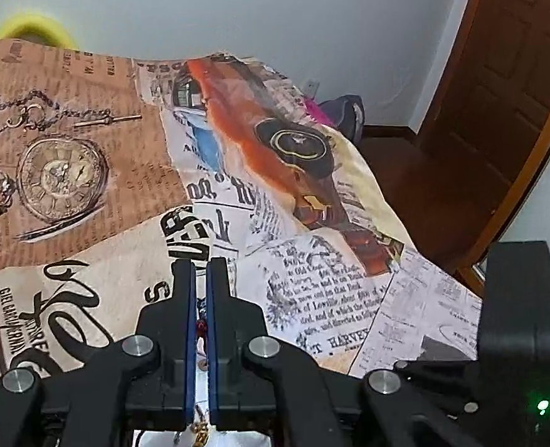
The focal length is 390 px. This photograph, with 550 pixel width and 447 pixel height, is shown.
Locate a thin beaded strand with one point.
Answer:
(200, 328)

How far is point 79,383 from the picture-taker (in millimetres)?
65

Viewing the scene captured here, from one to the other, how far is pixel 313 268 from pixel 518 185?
1.07 m

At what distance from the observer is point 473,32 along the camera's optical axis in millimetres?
1717

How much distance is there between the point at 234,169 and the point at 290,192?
10.2 centimetres

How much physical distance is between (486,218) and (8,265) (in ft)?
6.75

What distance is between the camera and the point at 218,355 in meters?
0.08

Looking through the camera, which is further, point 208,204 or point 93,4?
point 93,4

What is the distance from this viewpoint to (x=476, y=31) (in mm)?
1693

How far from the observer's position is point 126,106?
543mm

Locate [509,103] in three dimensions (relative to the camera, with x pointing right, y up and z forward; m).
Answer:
(1.227, 0.544, 1.636)

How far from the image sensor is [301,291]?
14.09 inches

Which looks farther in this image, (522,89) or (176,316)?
(522,89)

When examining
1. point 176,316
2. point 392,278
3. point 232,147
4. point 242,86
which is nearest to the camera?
point 176,316

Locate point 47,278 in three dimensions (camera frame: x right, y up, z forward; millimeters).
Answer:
(-233, -65, 351)

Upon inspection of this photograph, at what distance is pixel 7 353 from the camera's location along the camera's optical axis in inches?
8.53

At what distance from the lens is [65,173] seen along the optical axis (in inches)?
18.24

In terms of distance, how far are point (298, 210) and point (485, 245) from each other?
1.00 metres
